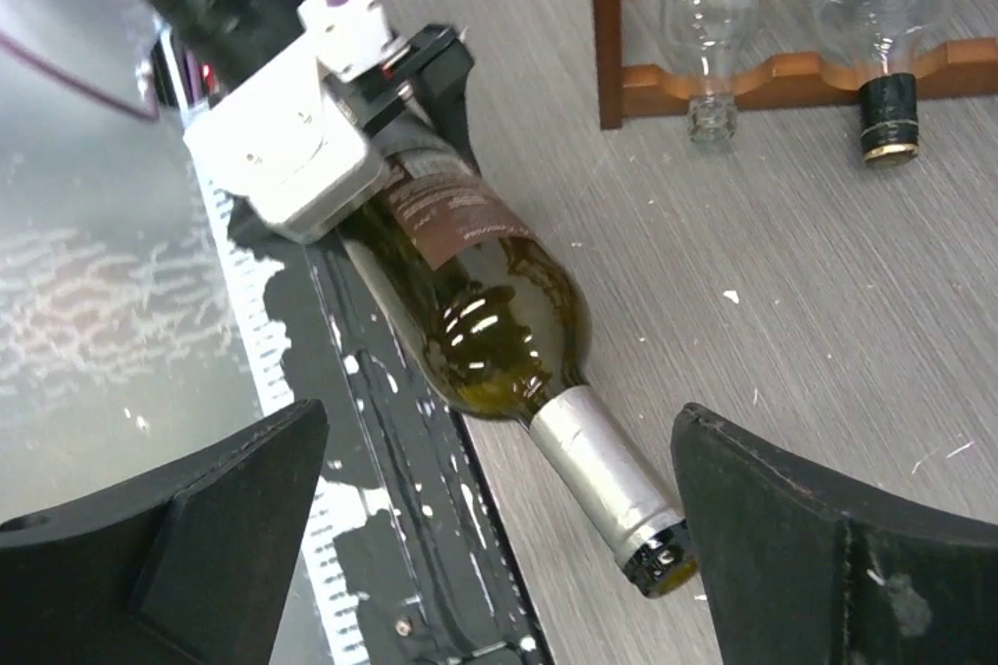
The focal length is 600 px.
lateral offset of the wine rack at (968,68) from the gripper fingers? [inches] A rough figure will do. right 11
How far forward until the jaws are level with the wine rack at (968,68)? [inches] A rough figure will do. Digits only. 10
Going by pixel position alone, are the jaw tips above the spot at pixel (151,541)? yes
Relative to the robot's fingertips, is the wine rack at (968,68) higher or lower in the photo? higher
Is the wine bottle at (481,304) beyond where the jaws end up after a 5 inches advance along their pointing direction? no
